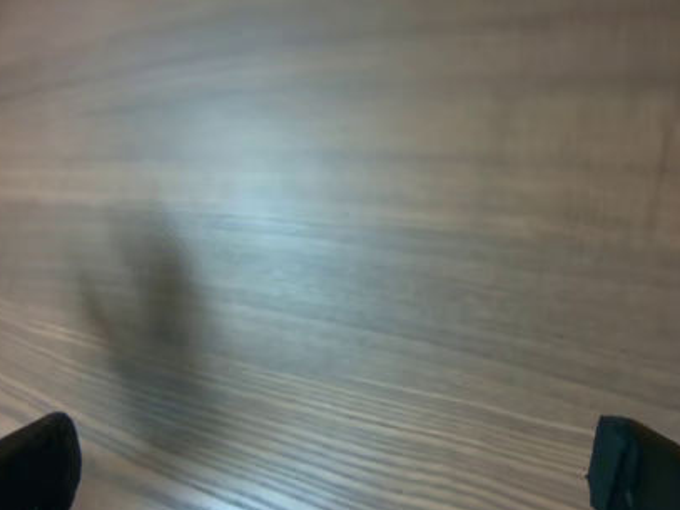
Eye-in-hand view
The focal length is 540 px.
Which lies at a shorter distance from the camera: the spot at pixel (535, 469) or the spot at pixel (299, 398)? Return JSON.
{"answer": "spot at pixel (535, 469)"}
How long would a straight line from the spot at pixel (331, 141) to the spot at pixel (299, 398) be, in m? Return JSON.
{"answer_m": 0.207}
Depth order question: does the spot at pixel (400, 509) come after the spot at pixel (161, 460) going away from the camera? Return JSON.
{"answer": false}
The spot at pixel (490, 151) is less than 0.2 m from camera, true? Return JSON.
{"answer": false}
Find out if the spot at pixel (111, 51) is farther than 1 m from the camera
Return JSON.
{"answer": false}
